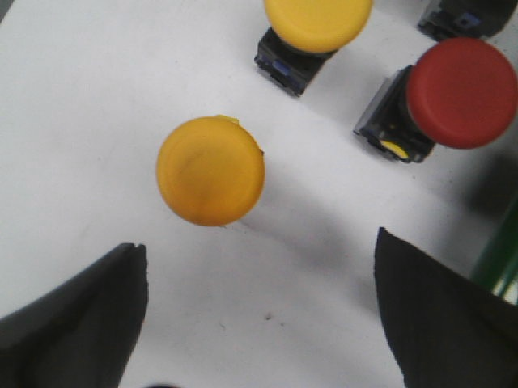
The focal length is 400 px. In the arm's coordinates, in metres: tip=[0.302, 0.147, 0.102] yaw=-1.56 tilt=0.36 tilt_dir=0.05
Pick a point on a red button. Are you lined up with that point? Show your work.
Red button: pixel (462, 91)
Spot straight below the gripper: (256, 238)
Error right in the image ≈ 0.070 m
Error up in the image ≈ 0.065 m
Image right, in the arm's axes = (cos(yaw), sin(yaw)) = (cos(-1.56), sin(-1.56)) = (0.011, -1.000)
Image up, in the arm's axes = (-sin(yaw), cos(yaw)) = (1.000, 0.011)
Move = error right * image right + error up * image up = 0.070 * (0.011, -1.000) + 0.065 * (1.000, 0.011) = (0.066, -0.069) m
Goal = tip + move = (0.302, 0.147) + (0.066, -0.069) = (0.368, 0.078) m
Length of the move = sqrt(0.066^2 + (-0.069)^2) = 0.095 m
Lined up (within 0.02 m)? 0.095 >= 0.02, so no
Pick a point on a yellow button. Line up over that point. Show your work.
Yellow button: pixel (210, 171)
Spot straight below the gripper: (256, 238)
Error right in the image ≈ -0.018 m
Error up in the image ≈ 0.034 m
Image right, in the arm's axes = (cos(yaw), sin(yaw)) = (cos(-1.56), sin(-1.56)) = (0.011, -1.000)
Image up, in the arm's axes = (-sin(yaw), cos(yaw)) = (1.000, 0.011)
Move = error right * image right + error up * image up = -0.018 * (0.011, -1.000) + 0.034 * (1.000, 0.011) = (0.034, 0.018) m
Goal = tip + move = (0.302, 0.147) + (0.034, 0.018) = (0.336, 0.165) m
Length of the move = sqrt(0.034^2 + 0.018^2) = 0.038 m
Lined up before the move (within 0.02 m)? 0.038 >= 0.02, so no
